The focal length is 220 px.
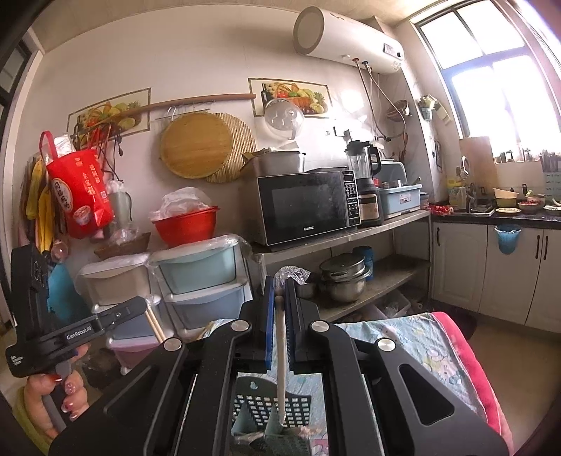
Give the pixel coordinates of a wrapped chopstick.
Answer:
[281, 365]

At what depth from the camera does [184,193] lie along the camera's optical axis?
2.703 feet

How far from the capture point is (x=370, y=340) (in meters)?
0.49

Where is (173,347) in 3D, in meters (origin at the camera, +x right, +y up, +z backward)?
(-0.038, -0.043, -0.064)

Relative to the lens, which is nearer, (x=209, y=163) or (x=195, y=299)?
(x=195, y=299)

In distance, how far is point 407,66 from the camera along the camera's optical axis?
1230mm

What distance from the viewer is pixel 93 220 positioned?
0.68m

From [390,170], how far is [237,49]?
130.8 cm

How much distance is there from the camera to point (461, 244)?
0.98 meters

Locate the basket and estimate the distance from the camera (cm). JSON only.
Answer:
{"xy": [270, 407], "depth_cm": 26.2}

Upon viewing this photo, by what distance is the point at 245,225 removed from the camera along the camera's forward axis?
3.416 feet

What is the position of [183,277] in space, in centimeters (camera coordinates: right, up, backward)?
(-34.7, -17.2, -71.9)

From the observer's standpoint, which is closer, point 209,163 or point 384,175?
point 209,163

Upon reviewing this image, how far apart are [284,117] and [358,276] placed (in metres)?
0.94

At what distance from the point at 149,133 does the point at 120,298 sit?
81.4cm

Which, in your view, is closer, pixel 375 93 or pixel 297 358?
pixel 297 358

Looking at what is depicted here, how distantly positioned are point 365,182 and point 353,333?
28.49 inches

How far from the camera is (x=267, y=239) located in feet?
2.59

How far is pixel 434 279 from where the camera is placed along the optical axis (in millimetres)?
1188
